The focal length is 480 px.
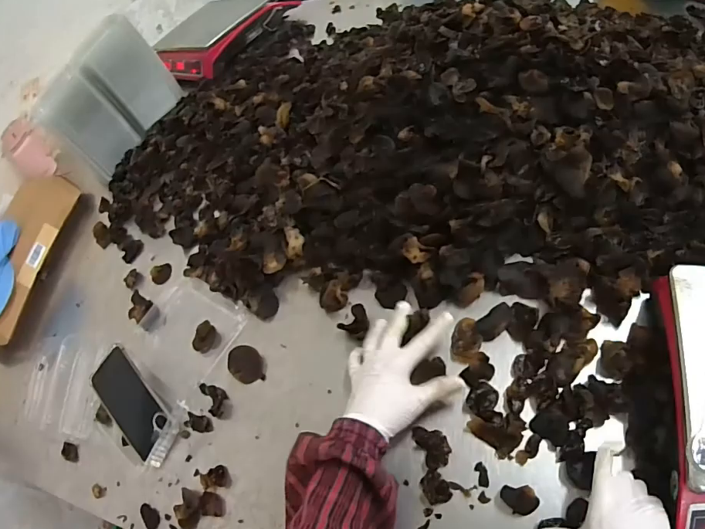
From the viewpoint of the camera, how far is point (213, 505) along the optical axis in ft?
1.65

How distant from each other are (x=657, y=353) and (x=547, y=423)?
145 millimetres

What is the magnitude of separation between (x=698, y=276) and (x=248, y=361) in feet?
1.74

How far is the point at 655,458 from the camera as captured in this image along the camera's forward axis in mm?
370

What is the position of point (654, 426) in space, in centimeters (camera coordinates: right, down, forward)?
(29.9, 16.0, 38.5)

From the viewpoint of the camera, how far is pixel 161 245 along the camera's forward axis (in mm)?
823

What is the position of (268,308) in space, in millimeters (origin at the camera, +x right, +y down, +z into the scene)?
(-115, 55, 636)

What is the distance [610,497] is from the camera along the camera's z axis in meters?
0.32

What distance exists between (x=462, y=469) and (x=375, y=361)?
0.14 metres

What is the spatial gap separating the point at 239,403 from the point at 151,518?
8.18 inches

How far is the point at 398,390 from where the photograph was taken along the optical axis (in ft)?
1.47

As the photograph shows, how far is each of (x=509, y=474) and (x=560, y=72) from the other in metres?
0.50

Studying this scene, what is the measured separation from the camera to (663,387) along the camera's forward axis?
397 mm

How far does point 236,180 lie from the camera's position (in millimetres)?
783

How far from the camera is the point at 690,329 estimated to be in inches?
13.61

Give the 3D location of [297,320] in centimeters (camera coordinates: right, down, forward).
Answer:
(-7.2, 6.9, 60.8)

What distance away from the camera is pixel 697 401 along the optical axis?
30.6cm
